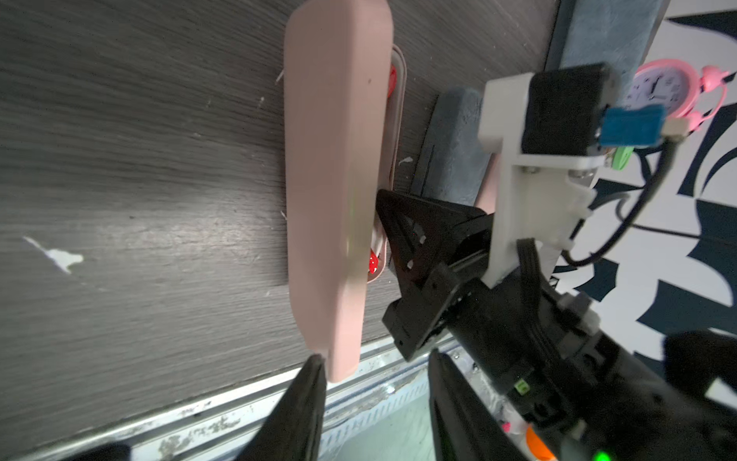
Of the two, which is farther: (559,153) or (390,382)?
(390,382)

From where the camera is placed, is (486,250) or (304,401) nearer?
(304,401)

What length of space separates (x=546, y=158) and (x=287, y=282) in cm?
16.7

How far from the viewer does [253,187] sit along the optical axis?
0.500 feet

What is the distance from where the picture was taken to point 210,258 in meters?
0.152

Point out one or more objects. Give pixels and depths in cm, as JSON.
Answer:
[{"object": "upright lid", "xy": [337, 160], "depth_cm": 10.0}]

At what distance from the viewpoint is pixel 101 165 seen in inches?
4.42

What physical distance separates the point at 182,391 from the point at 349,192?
0.171 meters

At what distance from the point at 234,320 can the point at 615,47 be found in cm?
40.3

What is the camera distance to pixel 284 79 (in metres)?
0.137

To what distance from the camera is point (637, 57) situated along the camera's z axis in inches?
9.45

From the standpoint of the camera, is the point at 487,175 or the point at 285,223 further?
the point at 487,175

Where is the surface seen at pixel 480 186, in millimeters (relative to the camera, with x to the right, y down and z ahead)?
(104, -38, 239)

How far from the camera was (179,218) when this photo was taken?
136mm

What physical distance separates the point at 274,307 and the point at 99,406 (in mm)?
97

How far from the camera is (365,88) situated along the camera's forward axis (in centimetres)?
9.0

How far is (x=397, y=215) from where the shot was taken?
0.187 metres

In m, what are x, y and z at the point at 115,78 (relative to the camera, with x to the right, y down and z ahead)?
(-0.103, -0.058, 0.106)
